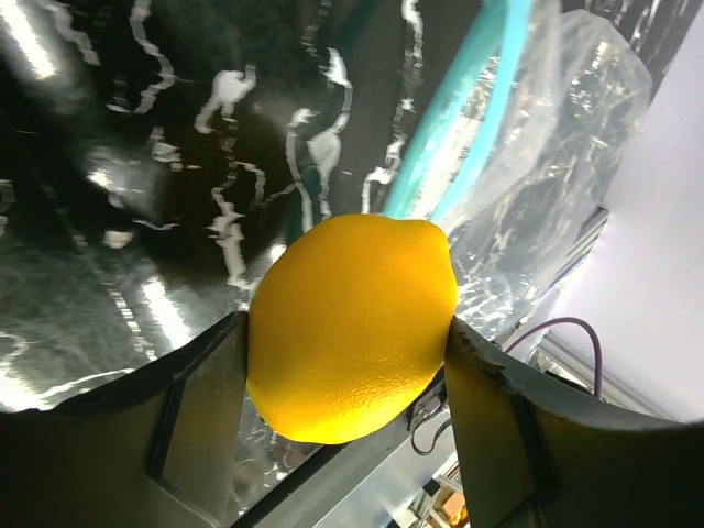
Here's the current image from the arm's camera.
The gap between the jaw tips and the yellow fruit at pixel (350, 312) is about 1 inch.
